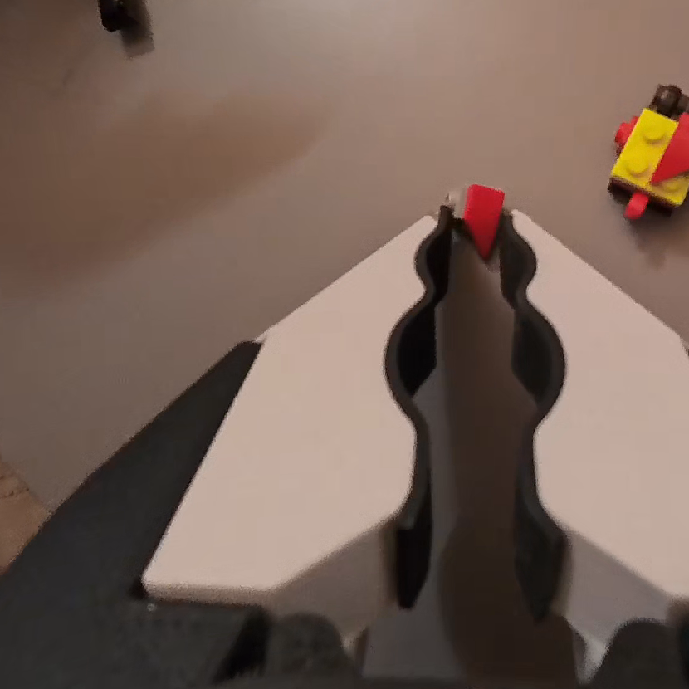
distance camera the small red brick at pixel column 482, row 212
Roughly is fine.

I'd estimate 15 centimetres.

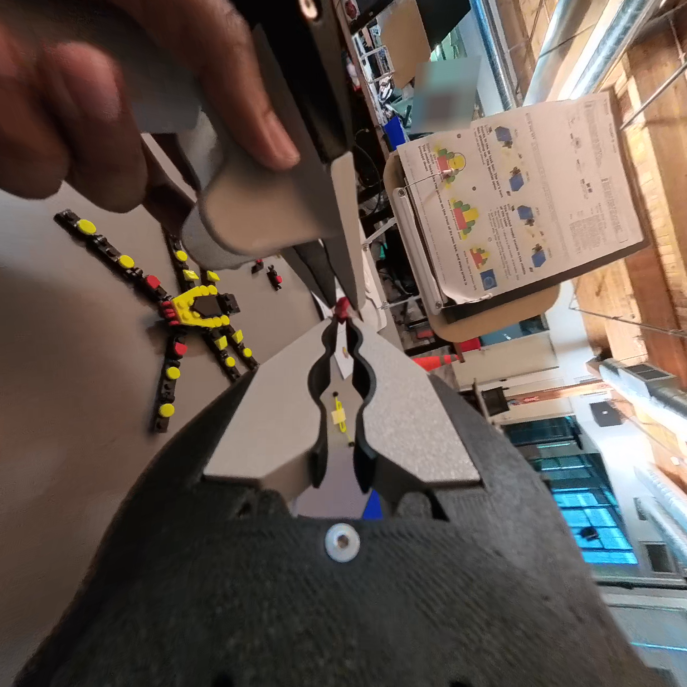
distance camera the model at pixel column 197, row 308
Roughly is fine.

I'd estimate 20 centimetres.

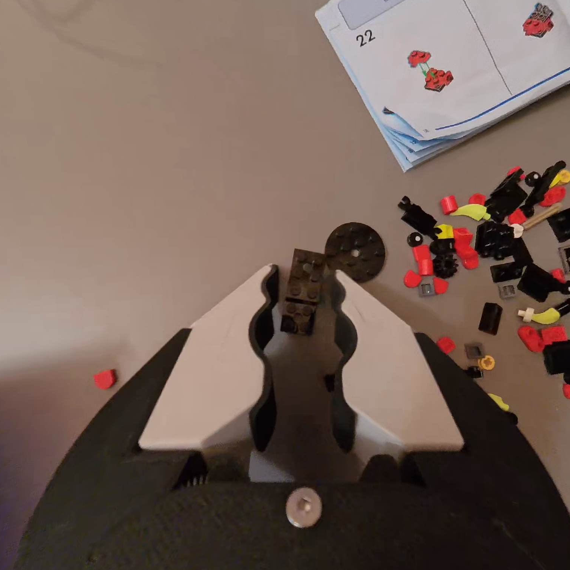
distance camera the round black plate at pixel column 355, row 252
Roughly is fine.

I'd estimate 16 centimetres.

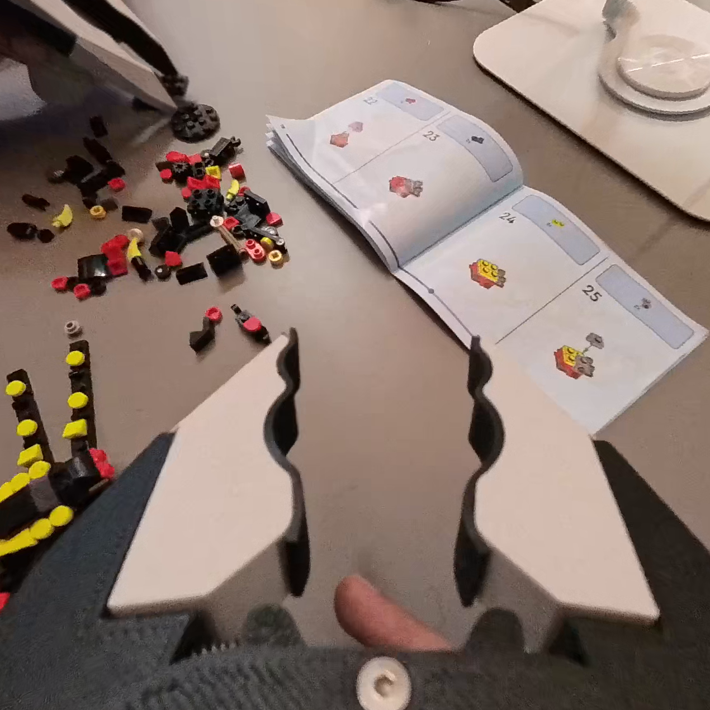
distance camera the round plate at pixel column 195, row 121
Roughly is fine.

I'd estimate 32 centimetres.

